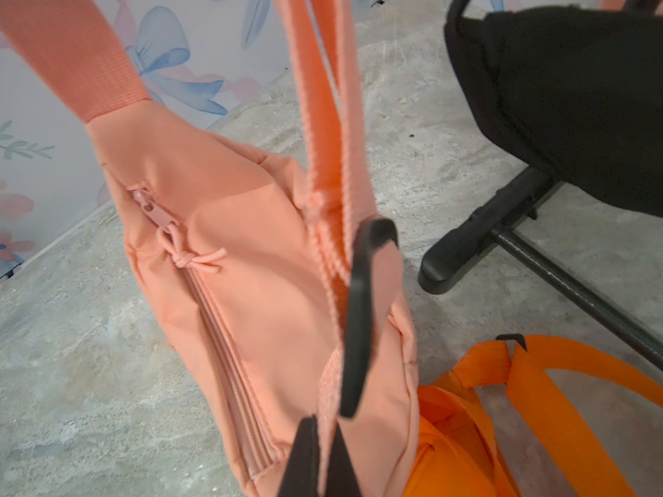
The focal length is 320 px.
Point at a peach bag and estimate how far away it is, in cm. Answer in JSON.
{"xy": [241, 232], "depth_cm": 21.7}
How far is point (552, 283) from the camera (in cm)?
24.1
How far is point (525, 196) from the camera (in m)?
0.27
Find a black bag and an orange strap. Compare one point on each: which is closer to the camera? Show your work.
Black bag: pixel (657, 111), depth ~ 13.8 cm
Orange strap: pixel (551, 415), depth ~ 18.1 cm
Compare the depths: 13.8 < 18.1
Answer: black bag
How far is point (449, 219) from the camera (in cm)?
29.3
